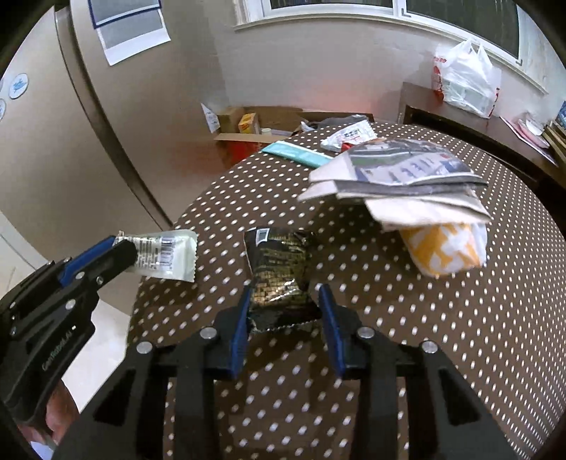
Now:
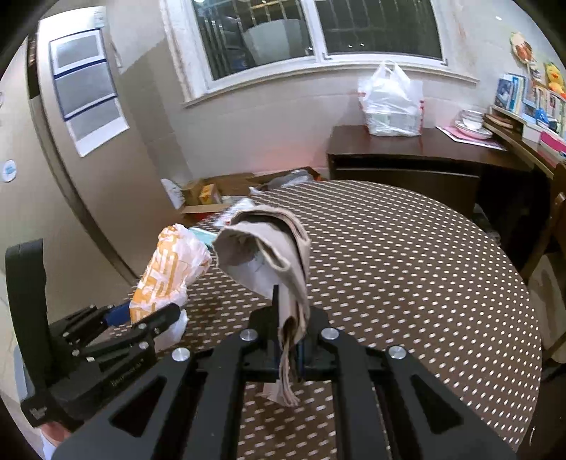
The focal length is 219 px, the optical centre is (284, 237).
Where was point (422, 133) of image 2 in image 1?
[490, 118]
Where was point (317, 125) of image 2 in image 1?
[384, 75]
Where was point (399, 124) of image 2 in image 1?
[474, 101]
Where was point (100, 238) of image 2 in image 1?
[120, 158]
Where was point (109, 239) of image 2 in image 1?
[130, 159]
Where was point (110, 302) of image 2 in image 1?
[122, 232]
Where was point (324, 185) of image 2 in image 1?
[440, 137]
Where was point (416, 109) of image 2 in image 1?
[492, 94]
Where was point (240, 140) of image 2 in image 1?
[294, 72]
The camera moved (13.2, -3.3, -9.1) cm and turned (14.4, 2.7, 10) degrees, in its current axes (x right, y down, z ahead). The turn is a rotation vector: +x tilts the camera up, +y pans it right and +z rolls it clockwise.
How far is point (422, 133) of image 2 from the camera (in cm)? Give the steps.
In image 1: (490, 118)
Lens distortion: too large to triangulate
Depth ~ 72.5 cm
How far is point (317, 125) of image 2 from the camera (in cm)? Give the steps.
In image 1: (384, 75)
Lens distortion: too large to triangulate
Depth ~ 99.6 cm
